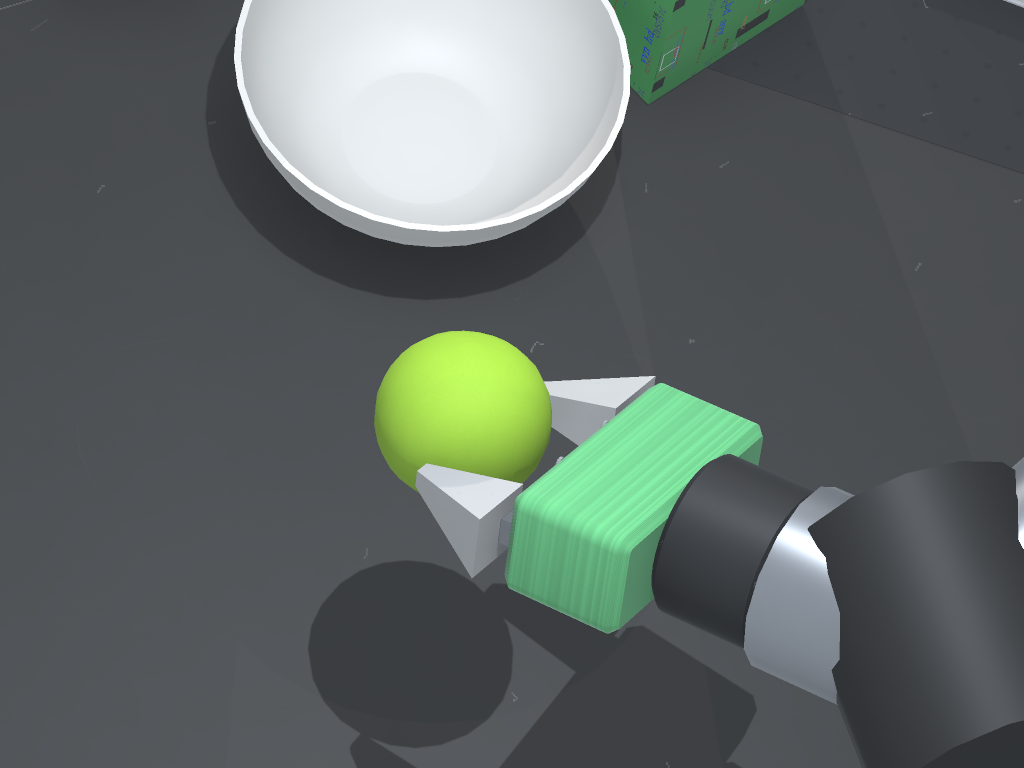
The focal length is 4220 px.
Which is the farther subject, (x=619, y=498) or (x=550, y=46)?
(x=550, y=46)

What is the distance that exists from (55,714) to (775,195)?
1.382ft

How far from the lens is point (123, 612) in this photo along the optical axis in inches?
70.57

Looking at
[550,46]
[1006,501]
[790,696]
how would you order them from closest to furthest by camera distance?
[1006,501]
[790,696]
[550,46]

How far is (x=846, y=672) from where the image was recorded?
61.60 inches

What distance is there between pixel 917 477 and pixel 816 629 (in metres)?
0.068

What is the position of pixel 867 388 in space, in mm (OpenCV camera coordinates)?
(159, 2, 1892)

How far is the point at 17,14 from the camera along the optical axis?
1.937 m

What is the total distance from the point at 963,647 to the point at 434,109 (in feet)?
1.637

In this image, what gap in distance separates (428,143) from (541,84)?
0.194 feet

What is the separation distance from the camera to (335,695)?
1.785 metres

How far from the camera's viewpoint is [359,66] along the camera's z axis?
76.29 inches

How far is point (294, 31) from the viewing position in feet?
6.286

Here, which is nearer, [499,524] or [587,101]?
[499,524]

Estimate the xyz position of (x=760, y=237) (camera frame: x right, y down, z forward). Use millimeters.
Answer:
(113, -67, 1925)

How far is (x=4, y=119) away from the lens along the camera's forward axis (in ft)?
6.260

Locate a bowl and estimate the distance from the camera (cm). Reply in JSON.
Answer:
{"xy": [433, 108], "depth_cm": 193.4}

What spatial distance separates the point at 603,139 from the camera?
6.166ft
